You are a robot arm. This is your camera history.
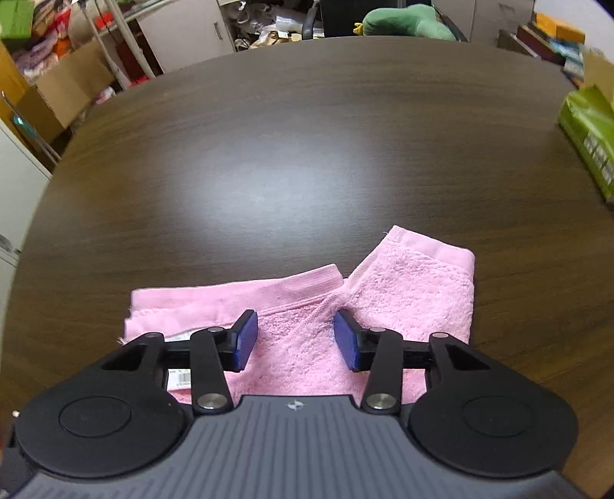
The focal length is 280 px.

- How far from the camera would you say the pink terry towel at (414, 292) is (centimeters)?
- The camera is 16.2 centimeters from the pink terry towel at (414, 292).
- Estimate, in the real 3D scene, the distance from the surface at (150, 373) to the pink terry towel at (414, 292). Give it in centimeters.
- The distance is about 14.8 centimeters.
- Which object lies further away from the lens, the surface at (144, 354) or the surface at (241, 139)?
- The surface at (241, 139), I'd say.
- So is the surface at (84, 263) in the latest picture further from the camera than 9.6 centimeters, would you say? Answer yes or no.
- yes
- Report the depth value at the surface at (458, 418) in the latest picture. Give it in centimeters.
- Roughly 4.6 centimeters.
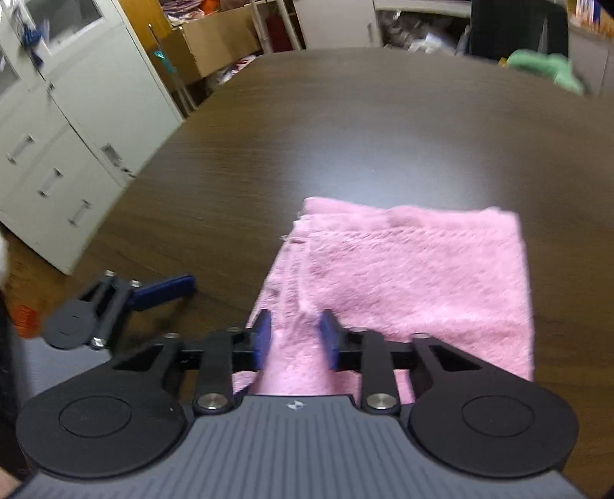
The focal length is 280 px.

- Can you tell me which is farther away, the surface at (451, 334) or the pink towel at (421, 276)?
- Farther: the pink towel at (421, 276)
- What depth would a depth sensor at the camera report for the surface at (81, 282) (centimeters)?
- About 27.6 centimeters from the camera.
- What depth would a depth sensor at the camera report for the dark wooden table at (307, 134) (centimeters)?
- It's 30.6 centimeters away.
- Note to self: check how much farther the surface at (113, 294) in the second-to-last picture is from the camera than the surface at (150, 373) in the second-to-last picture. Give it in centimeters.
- The surface at (113, 294) in the second-to-last picture is 13.9 centimeters farther back.
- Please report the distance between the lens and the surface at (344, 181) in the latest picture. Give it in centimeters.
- Approximately 25.2 centimeters.
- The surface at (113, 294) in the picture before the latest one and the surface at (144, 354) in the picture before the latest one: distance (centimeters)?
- I'd say 17.0 centimeters.
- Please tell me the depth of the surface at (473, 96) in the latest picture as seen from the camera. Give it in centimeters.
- It's roughly 28.9 centimeters from the lens.
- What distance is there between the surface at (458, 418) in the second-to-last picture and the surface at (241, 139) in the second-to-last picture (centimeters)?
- roughly 27.2 centimeters
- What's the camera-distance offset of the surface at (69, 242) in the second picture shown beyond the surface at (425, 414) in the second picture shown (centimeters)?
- Around 74.2 centimeters, I think.
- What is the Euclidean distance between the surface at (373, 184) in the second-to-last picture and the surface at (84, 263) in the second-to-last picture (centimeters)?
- That's roughly 27.9 centimeters.
